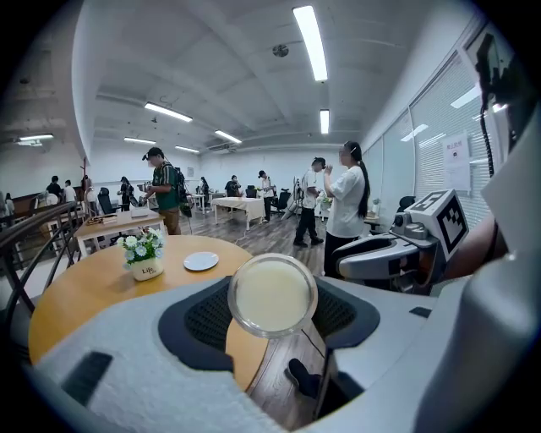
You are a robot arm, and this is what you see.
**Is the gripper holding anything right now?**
Yes, it has a round, clear-rimmed object with a pale, cream-coloured middle between its dark jaws.

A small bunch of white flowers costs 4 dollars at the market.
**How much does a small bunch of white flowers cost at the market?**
4 dollars

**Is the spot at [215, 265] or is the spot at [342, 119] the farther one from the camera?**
The spot at [342, 119]

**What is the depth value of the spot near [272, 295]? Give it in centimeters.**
8 cm

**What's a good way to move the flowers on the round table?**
Hold them by the pot rather than the blooms, and keep it upright.

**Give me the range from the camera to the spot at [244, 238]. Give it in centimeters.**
275 cm

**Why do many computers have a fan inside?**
The fan moves air over the parts to carry away heat and stop them from overheating.

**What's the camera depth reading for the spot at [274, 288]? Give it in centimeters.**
8 cm

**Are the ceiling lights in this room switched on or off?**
Switched on

